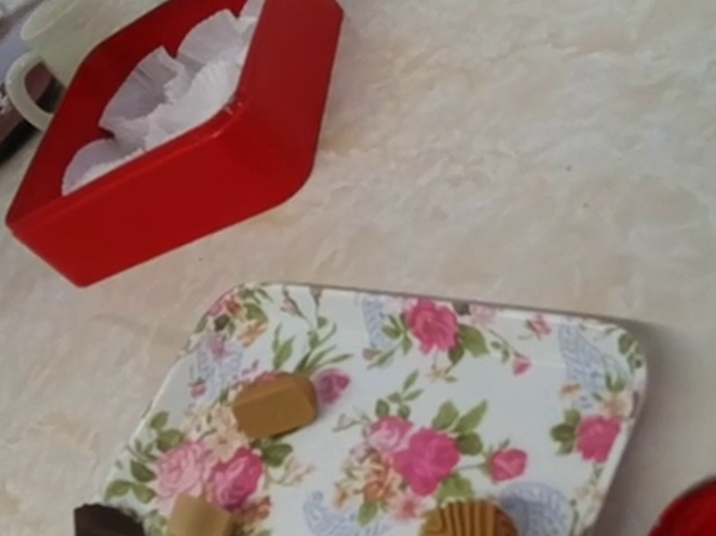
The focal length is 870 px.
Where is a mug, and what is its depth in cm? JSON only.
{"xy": [64, 29], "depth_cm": 60.1}
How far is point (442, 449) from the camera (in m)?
0.29
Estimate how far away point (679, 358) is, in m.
0.26
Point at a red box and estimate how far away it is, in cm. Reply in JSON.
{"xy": [235, 166], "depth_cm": 42.1}
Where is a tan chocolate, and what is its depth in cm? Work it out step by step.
Location: (273, 406)
Endpoints: (236, 419), (314, 393)
Apparent size = √((314 - 236)² + (419 - 393)²) = 82 px
True size ≈ 3.3 cm
Distance = focal length · true size / apparent size = 870 · 3.3 / 82 = 35.0 cm
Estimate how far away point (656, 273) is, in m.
0.28
